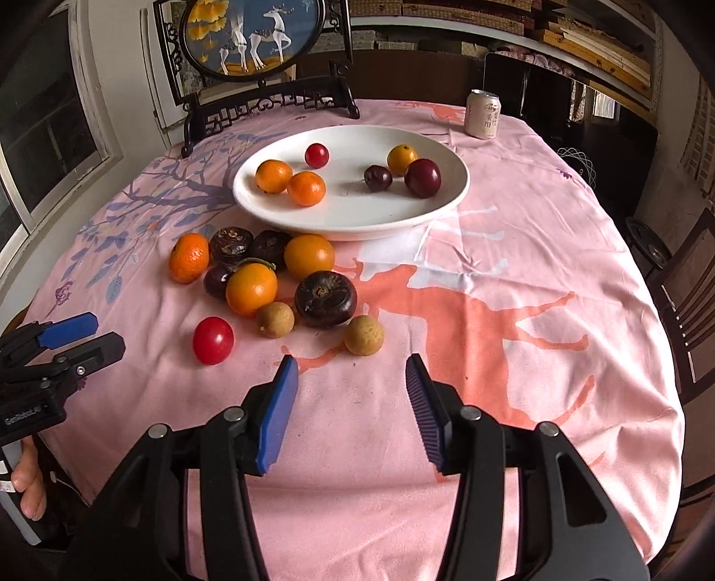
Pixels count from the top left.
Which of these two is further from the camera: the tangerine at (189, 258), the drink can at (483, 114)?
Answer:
drink can
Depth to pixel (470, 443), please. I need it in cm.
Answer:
6.4
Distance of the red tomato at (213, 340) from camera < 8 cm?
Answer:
No
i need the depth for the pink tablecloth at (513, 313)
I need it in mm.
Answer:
179
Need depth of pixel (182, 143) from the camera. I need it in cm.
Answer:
50.5
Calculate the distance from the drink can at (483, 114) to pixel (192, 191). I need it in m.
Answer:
0.492
